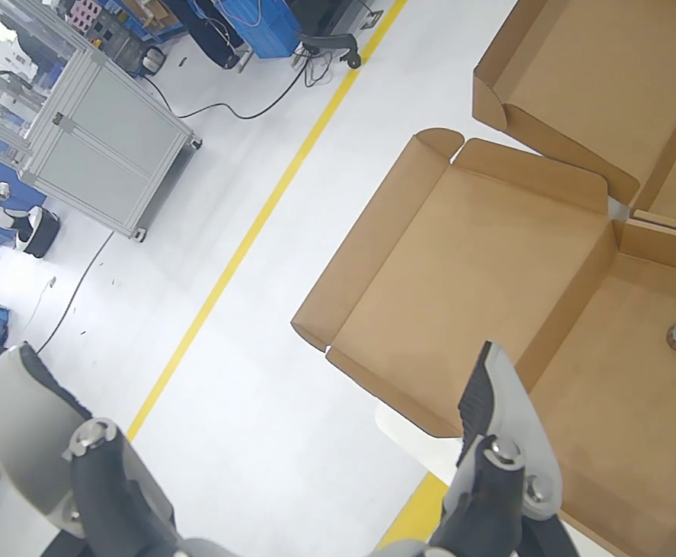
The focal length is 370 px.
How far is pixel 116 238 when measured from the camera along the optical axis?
2.765 m

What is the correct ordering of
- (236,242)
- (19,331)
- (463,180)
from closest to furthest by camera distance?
(463,180) → (236,242) → (19,331)

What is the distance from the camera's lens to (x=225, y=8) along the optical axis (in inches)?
88.40

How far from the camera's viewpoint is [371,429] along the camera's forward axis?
1.132 metres

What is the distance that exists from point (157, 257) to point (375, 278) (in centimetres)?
220.6

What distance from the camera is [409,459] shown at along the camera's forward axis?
3.400ft

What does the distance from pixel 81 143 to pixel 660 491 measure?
2.736 meters

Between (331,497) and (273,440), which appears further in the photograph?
(273,440)

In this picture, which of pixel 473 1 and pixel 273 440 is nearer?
pixel 273 440

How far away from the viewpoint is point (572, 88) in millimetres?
452

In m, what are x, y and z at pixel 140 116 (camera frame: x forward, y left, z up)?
(2.297, 1.241, 1.025)

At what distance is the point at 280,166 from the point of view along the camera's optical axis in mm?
2006

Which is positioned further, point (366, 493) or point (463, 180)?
point (366, 493)

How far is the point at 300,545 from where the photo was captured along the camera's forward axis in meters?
1.059

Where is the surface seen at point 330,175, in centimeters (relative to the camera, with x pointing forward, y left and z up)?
(176.4, 3.9, 47.1)

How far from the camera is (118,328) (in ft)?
7.307

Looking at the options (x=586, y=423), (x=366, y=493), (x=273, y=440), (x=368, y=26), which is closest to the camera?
(x=586, y=423)

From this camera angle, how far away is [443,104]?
1557 mm

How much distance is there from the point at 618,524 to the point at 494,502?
1.420 feet

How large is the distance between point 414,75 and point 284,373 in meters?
1.406

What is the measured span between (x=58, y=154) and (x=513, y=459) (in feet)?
8.764

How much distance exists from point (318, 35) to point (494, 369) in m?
2.421

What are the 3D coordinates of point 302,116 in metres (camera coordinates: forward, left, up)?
(2.079, 0.193, 0.868)
